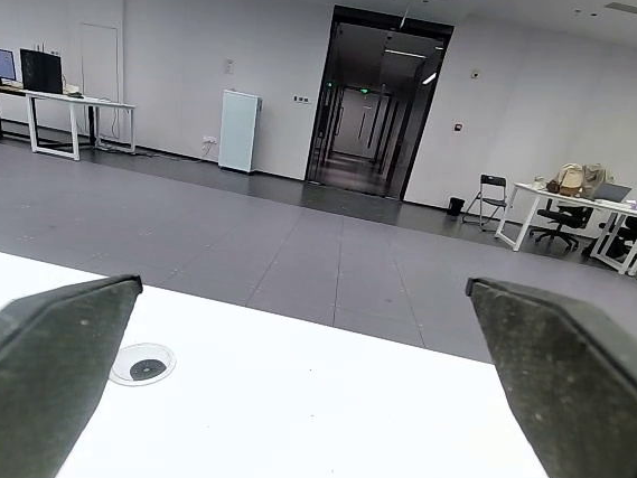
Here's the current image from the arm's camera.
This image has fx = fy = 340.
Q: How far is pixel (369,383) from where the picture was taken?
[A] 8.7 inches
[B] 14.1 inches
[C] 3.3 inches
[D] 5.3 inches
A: B
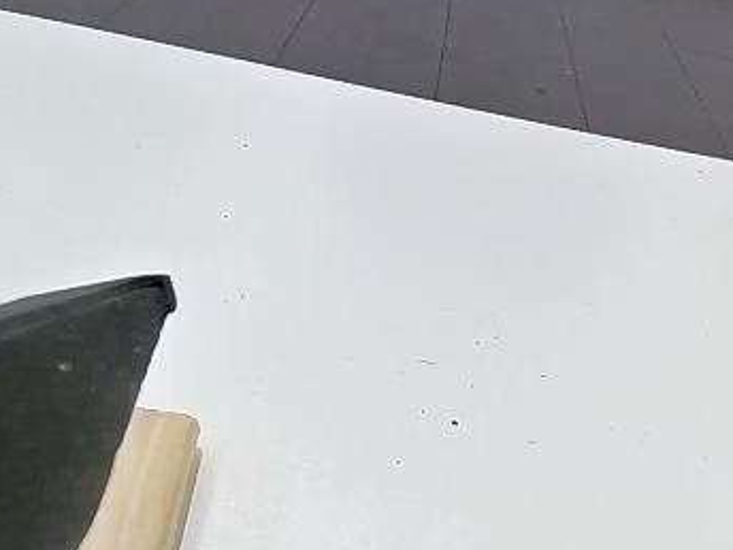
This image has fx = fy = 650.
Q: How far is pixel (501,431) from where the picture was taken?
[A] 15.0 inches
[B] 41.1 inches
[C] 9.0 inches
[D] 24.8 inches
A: C
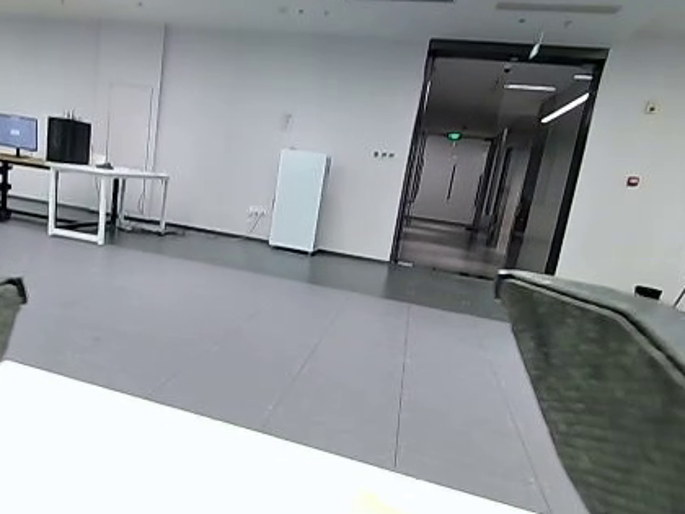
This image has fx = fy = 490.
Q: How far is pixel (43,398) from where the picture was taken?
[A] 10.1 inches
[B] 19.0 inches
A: B
